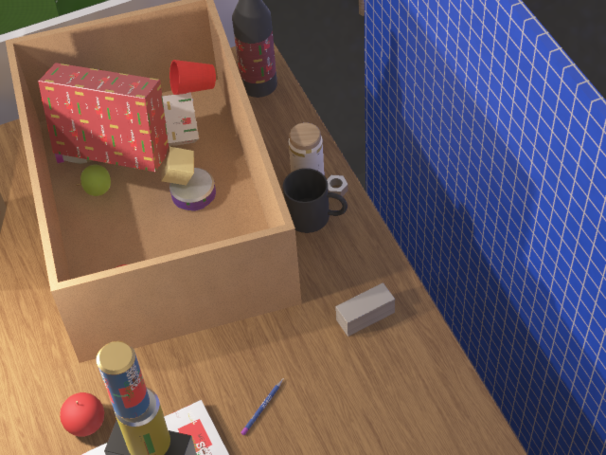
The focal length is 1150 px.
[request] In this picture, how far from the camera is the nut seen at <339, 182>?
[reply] 2.18m
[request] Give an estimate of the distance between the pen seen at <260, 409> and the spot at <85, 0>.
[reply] 2.06m
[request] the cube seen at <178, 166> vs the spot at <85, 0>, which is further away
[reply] The spot at <85, 0>
